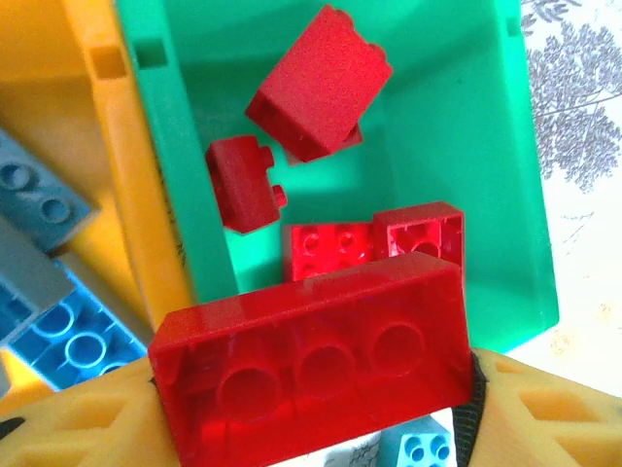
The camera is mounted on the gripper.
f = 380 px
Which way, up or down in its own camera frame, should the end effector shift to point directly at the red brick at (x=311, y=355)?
up
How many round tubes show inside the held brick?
Three round tubes
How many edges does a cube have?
A cube has twelve edges.
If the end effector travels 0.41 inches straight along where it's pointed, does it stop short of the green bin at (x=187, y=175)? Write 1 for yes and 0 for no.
1
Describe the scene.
A gripper with yellow fingers holds a long red toy brick above a green bin containing more red bricks. To the left, an orange bin holds blue and grey-blue bricks. A pale surface with a dark plant-like pattern is visible on the right.
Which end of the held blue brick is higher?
The held brick is red; its right end is higher.
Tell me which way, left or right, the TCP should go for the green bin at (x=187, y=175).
left
